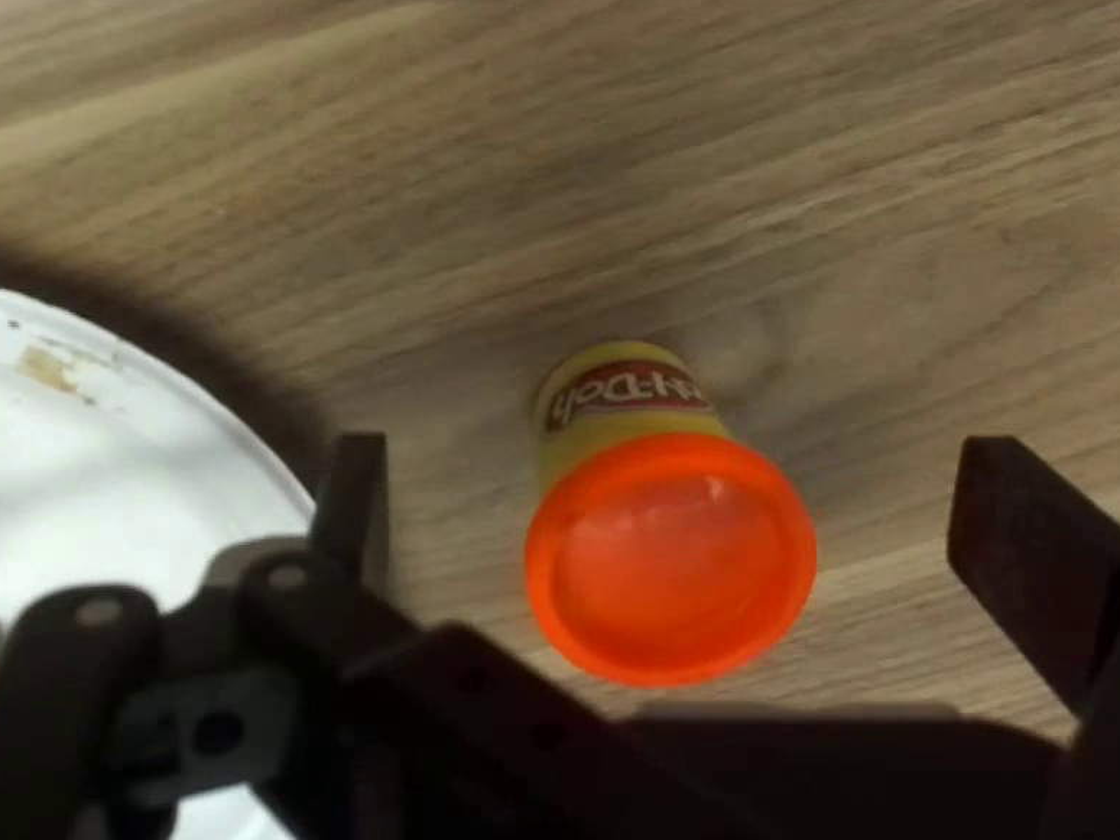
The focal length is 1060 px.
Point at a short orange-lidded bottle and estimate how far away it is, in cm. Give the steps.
Location: (672, 538)
Edges: (538, 620), (736, 441)
Size in the image = sqrt((736 - 538)**2 + (620 - 441)**2) = 267 px
Physical size ~ 4.8 cm
Distance from the camera = focal length * physical size / size in the image = 1060 * 4.8 / 267 = 19.1 cm
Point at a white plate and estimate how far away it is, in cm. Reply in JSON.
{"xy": [36, 466], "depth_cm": 23.1}
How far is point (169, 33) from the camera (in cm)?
19.2
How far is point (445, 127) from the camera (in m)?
0.20
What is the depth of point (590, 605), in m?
0.19
